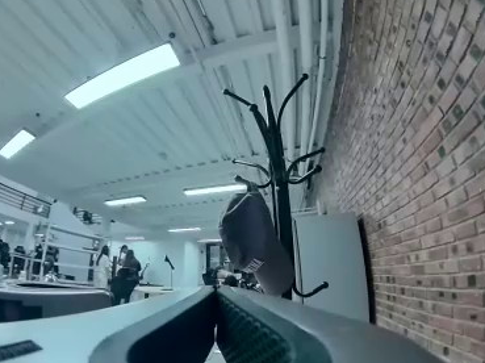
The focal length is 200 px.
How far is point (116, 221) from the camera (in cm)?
433.0
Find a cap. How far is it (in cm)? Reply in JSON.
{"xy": [249, 236], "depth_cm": 46.7}
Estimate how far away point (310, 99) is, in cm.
175.9
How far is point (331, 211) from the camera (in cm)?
233.0
